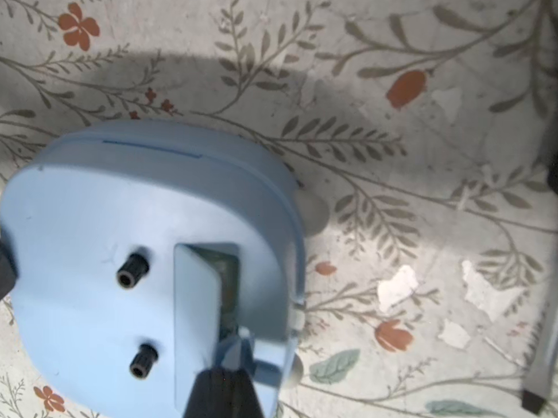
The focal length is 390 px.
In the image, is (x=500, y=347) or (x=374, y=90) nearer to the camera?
(x=374, y=90)

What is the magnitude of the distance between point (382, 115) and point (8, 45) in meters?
0.13

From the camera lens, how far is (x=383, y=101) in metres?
0.11

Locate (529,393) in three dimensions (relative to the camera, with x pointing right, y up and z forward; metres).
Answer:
(0.081, -0.055, 0.146)

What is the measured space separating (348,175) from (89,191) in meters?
0.08

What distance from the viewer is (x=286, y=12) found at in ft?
0.35

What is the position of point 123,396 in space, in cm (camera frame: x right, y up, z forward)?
(-5.1, -5.6, 12.5)

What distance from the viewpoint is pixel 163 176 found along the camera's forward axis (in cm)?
9.3

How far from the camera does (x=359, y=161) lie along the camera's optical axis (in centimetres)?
12.3

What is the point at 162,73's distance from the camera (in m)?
0.12

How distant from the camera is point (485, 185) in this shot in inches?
4.75

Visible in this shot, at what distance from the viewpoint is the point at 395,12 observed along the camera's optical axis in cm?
10.4

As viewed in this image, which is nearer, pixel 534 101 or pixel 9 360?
pixel 534 101

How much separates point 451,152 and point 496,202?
0.064ft

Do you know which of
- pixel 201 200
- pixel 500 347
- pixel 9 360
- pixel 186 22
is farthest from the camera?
pixel 9 360

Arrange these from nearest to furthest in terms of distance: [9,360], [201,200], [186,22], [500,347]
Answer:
1. [201,200]
2. [186,22]
3. [500,347]
4. [9,360]

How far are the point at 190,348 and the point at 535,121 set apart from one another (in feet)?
0.36

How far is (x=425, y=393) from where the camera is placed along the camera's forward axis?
0.16 metres

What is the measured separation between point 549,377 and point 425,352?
35 millimetres

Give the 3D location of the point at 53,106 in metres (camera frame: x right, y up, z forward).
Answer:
(-0.085, 0.036, 0.132)

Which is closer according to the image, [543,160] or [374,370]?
[543,160]

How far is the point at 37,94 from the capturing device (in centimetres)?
13.1

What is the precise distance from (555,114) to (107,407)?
15.6cm
